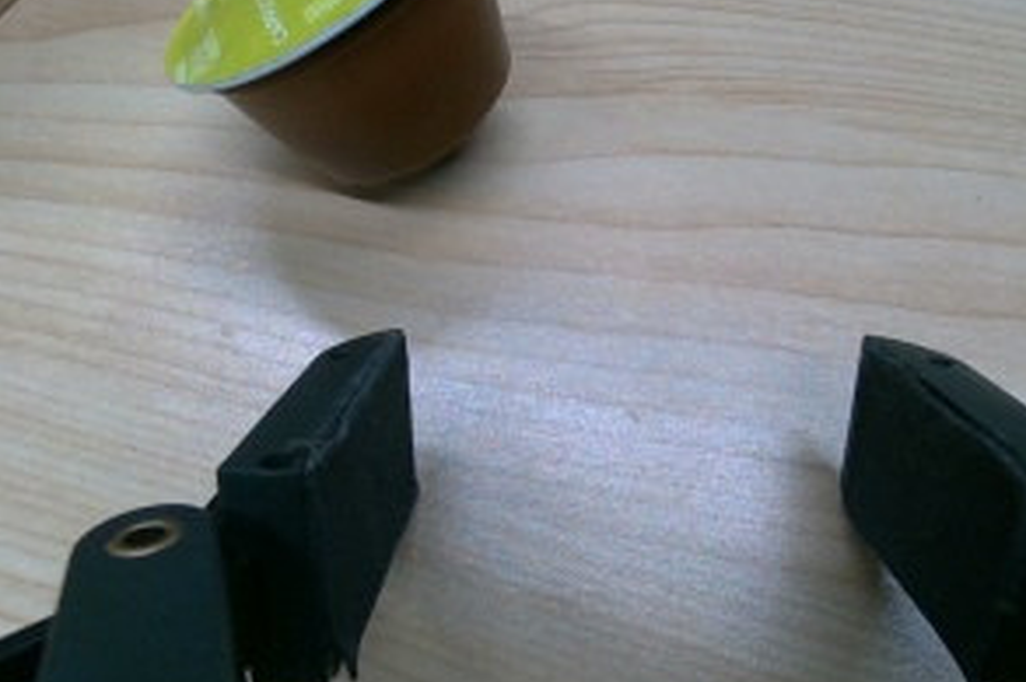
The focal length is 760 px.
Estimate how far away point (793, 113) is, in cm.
14.2
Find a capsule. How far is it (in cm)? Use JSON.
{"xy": [355, 50], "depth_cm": 9.6}
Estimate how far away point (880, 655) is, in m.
0.096
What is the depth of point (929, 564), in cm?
7.2
